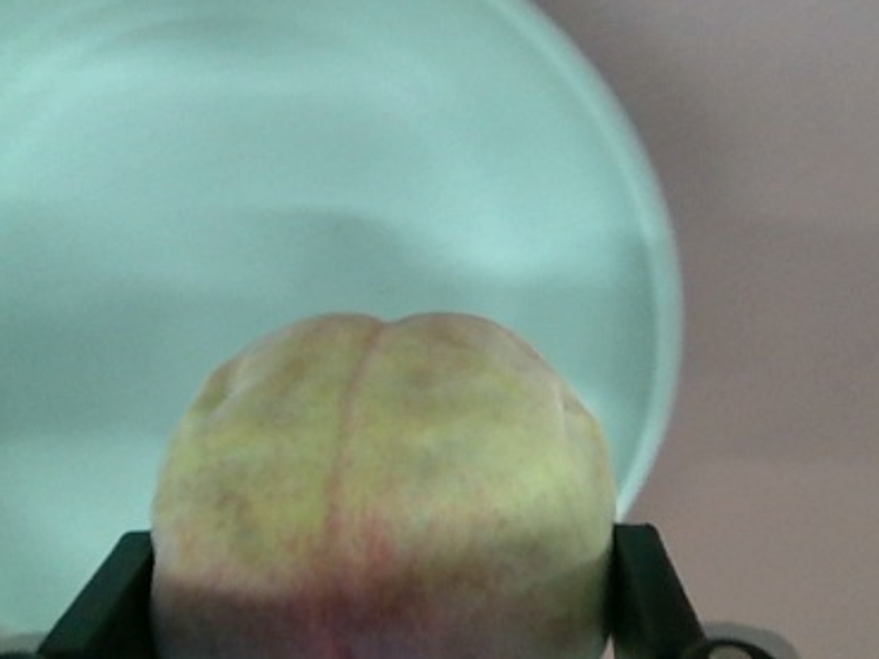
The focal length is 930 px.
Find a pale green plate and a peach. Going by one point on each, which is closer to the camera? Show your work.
Pale green plate: pixel (151, 125), depth ≈ 23.8 cm
Peach: pixel (385, 502), depth ≈ 12.9 cm
Depths: 12.9 < 23.8
Answer: peach
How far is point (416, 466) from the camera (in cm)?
13.3
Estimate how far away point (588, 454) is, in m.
0.15
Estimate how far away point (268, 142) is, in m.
0.24
